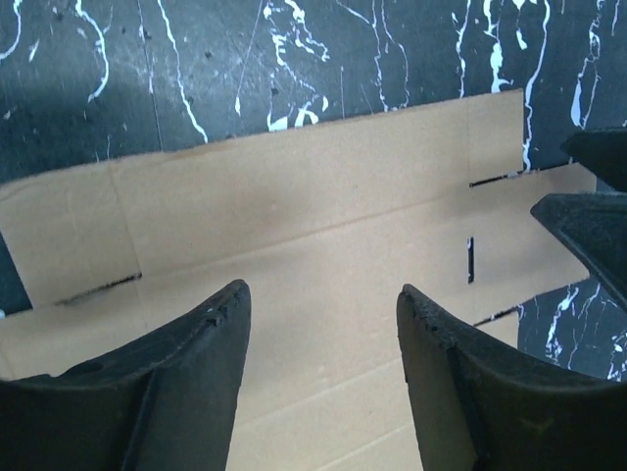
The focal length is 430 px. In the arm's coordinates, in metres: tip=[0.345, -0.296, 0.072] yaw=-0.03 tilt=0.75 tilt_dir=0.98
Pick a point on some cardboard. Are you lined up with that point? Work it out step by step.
Cardboard: at (322, 228)
Going straight down, the gripper lands at: (271, 251)
Gap right in the image ≈ 0.026 m
Gap up in the image ≈ 0.009 m
Image right, in the arm's axes = (cos(yaw), sin(yaw)) = (cos(-0.03), sin(-0.03)) = (1.000, -0.030)
Image up, in the arm's axes = (-sin(yaw), cos(yaw)) = (0.030, 1.000)
Move = gap right × image right + gap up × image up = 0.026 × (1.000, -0.030) + 0.009 × (0.030, 1.000) = (0.026, 0.008) m
New position = tip + move = (0.345, -0.296) + (0.026, 0.008) = (0.371, -0.288) m
Length of the move = √(0.026² + 0.008²) = 0.027 m
Lined up (within 0.02 m)? 0.027 ≥ 0.02, so no
